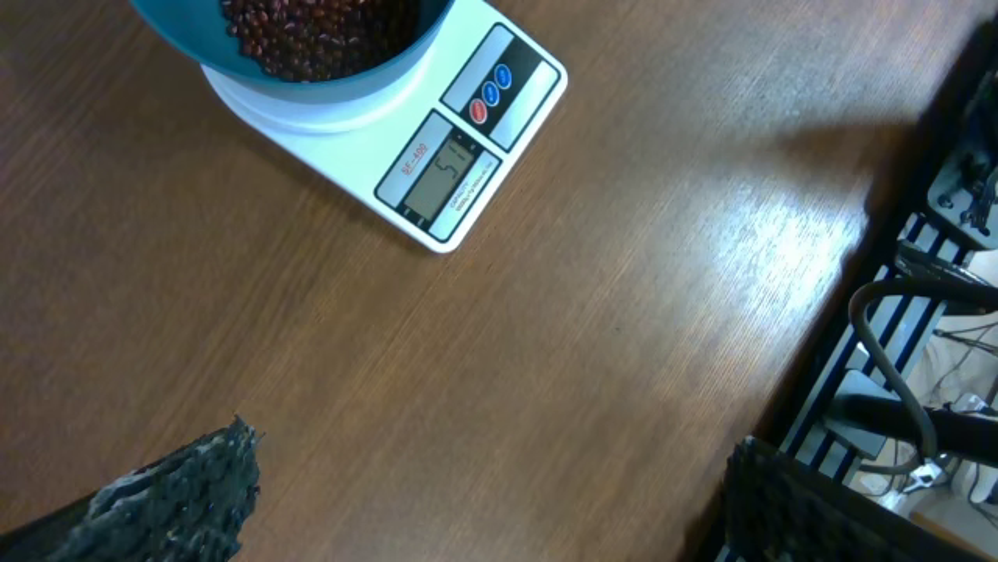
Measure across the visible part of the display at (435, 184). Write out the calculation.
True size ≈ 5.1 cm
Edges: (416, 212), (462, 147)
Size in the image = √((462 - 416)² + (212 - 147)²) = 80 px
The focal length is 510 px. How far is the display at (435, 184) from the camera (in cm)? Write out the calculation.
Depth = focal length · true size / size in the image = 510 · 5.1 / 80 = 32.5 cm
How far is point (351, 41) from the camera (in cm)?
29.1
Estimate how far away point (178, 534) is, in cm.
7.4
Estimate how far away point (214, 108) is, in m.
0.324
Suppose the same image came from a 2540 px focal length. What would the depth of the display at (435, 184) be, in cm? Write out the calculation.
Depth = focal length · true size / size in the image = 2540 · 5.1 / 80 = 161.9 cm
